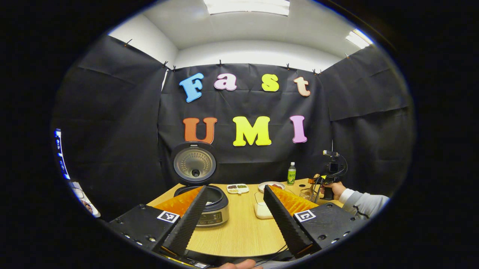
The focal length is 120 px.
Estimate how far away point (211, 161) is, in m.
0.529
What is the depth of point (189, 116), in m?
1.012
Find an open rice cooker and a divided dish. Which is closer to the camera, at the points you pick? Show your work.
Open rice cooker: at (209, 209), depth ≈ 32.2 cm
Divided dish: at (237, 188), depth ≈ 77.8 cm
Comparison: 32.2 < 77.8
Answer: open rice cooker
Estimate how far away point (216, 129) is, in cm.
103.0
